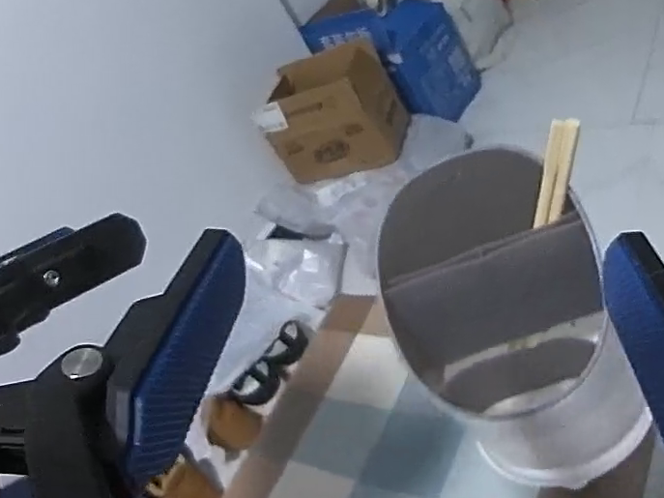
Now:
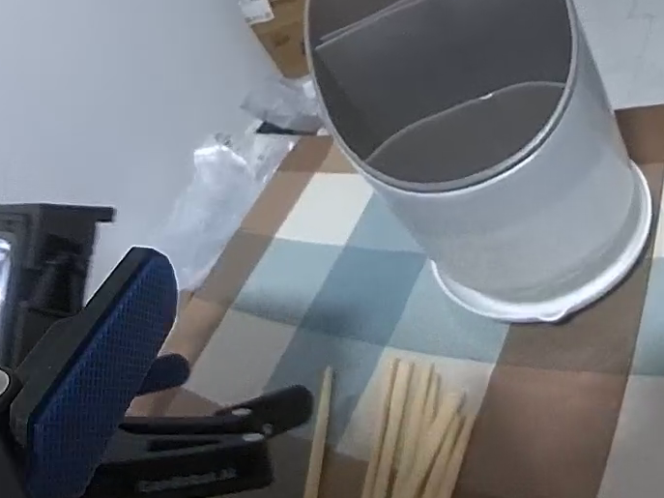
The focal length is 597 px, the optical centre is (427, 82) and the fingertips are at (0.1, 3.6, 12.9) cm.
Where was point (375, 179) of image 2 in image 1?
[431, 391]
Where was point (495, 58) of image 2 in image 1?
[535, 300]
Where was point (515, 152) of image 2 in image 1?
[553, 388]
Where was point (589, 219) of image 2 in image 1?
[606, 421]
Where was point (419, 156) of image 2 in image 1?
[477, 389]
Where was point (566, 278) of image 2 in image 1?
[587, 457]
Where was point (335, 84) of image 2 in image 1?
[399, 317]
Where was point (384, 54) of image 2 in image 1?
[443, 300]
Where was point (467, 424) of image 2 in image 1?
out of view
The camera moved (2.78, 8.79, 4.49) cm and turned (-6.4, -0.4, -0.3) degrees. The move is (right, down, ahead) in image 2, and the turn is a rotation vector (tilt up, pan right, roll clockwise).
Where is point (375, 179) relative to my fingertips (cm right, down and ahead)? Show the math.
Same point in image 1: (431, 391)
Lens distortion: too large to triangulate
Estimated depth ≈ 21.9 cm
Right of the camera = (x - centre x) × depth / focal length = (375 - 427) × 21.9 / 597 = -1.9 cm
Down from the camera = (y - centre y) × depth / focal length = (179 - 82) × 21.9 / 597 = 3.6 cm
From the fingertips = (right, down, depth) - fingertips = (-1.9, 3.6, 21.9) - (0.1, 3.6, 12.9) = (-2.0, 0.0, 9.0) cm
Between the fingers? no
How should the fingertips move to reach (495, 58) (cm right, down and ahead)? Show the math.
Same point in image 1: (535, 300)
Lens distortion: too large to triangulate
Estimated depth ≈ 25.2 cm
Right of the camera = (x - centre x) × depth / focal length = (495 - 427) × 25.2 / 597 = 2.9 cm
Down from the camera = (y - centre y) × depth / focal length = (58 - 82) × 25.2 / 597 = -1.0 cm
From the fingertips = (right, down, depth) - fingertips = (2.9, -1.0, 25.2) - (0.1, 3.6, 12.9) = (2.8, -4.6, 12.3) cm
Between the fingers? no
